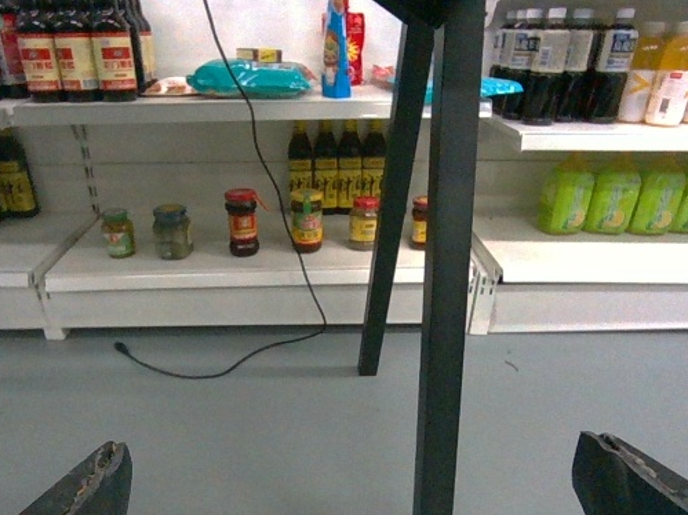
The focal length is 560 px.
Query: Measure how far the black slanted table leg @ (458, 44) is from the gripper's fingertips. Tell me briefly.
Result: 16.4 inches away.
